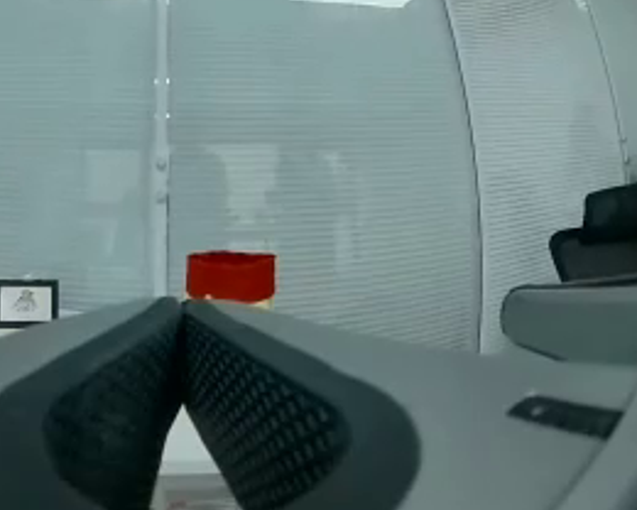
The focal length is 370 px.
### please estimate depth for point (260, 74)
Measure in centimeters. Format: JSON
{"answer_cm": 99.8}

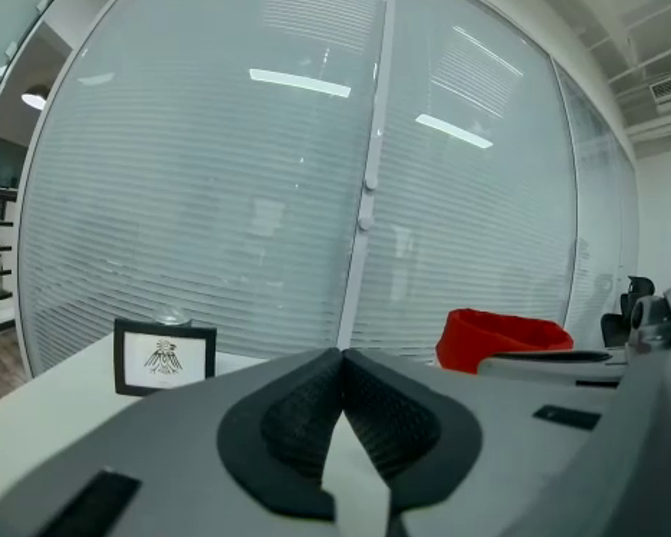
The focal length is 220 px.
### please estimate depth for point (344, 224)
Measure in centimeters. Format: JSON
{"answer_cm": 48.0}

